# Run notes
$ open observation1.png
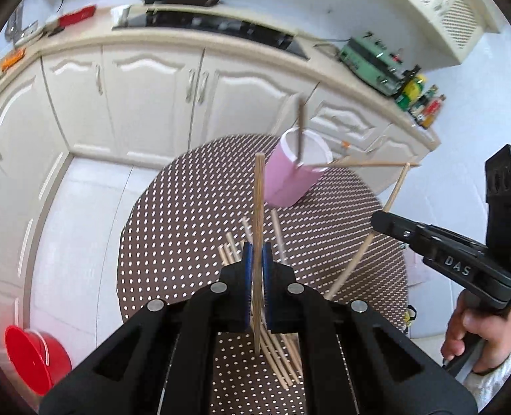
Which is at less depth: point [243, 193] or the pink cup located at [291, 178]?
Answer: the pink cup located at [291, 178]
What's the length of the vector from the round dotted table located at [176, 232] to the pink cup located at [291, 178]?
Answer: 17.5 cm
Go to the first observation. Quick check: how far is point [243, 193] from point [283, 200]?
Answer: 6.3 cm
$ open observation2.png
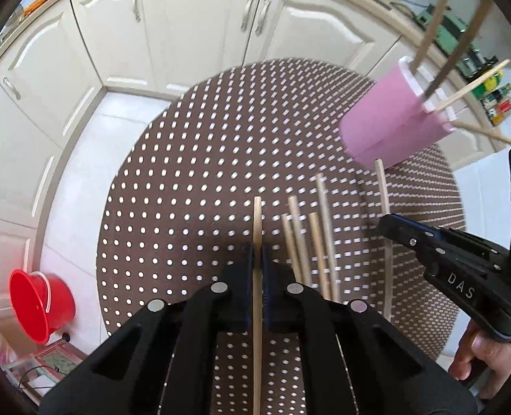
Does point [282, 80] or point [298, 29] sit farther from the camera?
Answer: point [298, 29]
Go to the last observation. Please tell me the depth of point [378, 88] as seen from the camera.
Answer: 13.1 cm
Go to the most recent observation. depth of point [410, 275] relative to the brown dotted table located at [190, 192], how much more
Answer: 2.7 cm
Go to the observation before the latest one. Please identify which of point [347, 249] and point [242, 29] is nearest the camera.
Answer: point [347, 249]
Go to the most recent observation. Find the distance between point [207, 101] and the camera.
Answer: 17.3 cm
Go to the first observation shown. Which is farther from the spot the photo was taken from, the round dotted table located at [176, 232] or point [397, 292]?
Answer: point [397, 292]
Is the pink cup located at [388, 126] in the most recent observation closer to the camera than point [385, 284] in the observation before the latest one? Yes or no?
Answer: yes
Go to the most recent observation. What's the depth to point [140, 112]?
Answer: 84.9 cm
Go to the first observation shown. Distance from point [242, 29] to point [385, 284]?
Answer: 88.1 cm
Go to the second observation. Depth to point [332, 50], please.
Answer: 45.0 cm
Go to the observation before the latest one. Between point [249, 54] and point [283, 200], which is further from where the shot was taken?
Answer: point [249, 54]
